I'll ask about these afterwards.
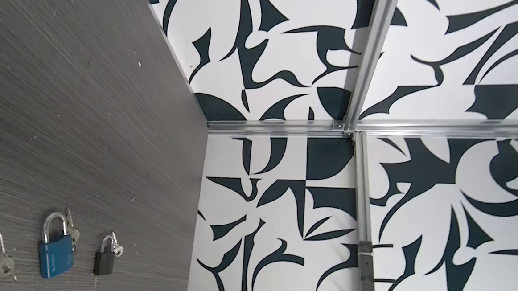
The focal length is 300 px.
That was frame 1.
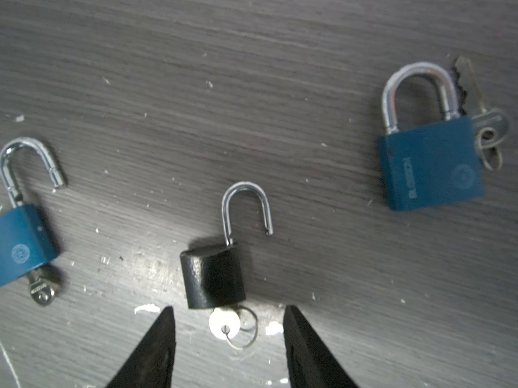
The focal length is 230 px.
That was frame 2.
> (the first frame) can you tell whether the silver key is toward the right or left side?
left
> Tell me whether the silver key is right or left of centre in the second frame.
right
